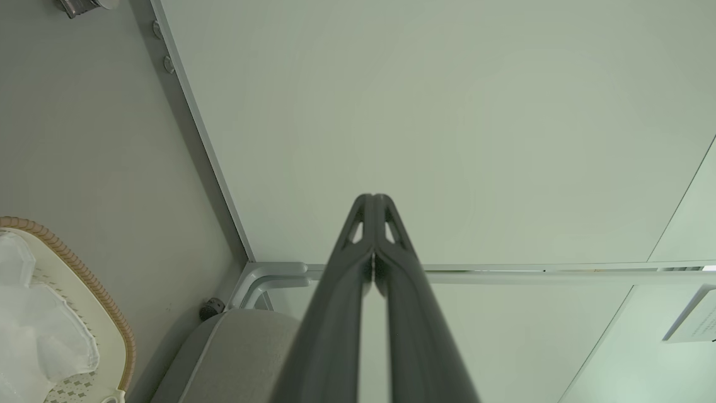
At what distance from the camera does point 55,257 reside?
0.338 metres

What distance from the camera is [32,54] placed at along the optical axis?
411 mm

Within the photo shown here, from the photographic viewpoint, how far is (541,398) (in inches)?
52.38

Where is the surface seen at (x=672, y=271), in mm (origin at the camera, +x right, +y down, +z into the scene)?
(860, 194, 799)

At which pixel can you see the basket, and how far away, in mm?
(86,279), 366 mm

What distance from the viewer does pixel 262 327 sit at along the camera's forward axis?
69.6 cm

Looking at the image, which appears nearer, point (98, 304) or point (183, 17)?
point (98, 304)

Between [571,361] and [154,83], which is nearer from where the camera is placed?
[154,83]

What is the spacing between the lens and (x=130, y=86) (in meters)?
0.584

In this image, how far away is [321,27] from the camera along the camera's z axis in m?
0.548

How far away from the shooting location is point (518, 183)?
2.282 ft

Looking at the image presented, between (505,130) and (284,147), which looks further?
(284,147)

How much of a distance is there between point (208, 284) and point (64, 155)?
1.603 ft

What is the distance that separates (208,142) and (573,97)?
777mm

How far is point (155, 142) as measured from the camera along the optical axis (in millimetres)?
657

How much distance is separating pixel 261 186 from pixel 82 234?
364mm

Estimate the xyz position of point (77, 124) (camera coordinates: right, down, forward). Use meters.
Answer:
(-0.455, -0.125, 0.487)

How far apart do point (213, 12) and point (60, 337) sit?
0.564 metres
